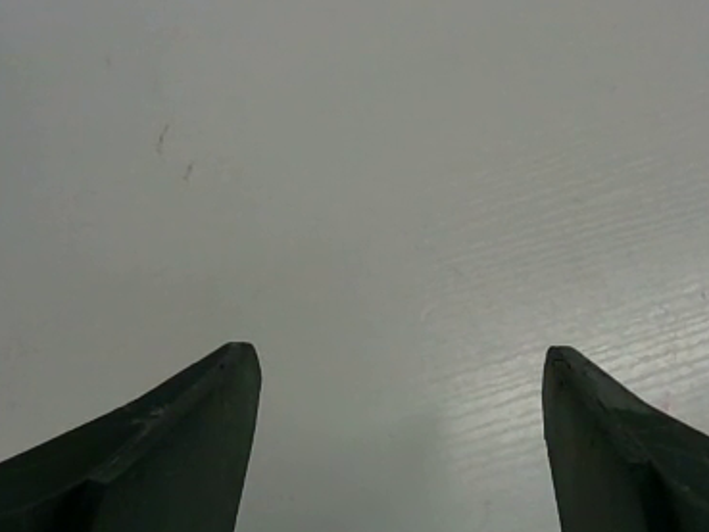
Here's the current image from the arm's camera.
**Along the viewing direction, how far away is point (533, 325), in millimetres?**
roughly 260 millimetres

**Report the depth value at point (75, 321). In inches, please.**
roughly 10.5 inches

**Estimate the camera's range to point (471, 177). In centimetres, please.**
roughly 27.4 centimetres

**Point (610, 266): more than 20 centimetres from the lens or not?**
yes

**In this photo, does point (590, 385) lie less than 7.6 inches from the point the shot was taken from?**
yes

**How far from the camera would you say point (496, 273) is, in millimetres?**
roughly 265 millimetres

